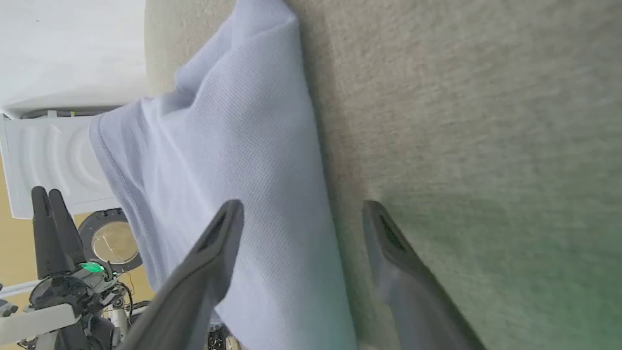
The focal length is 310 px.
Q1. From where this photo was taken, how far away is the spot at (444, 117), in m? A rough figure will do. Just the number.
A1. 0.09

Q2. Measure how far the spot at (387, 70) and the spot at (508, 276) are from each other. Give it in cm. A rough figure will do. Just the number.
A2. 7

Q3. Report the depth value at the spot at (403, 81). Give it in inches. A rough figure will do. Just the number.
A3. 4

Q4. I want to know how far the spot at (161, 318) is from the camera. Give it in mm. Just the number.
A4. 65

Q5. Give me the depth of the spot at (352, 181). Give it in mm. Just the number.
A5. 130

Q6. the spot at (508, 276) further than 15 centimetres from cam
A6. No.

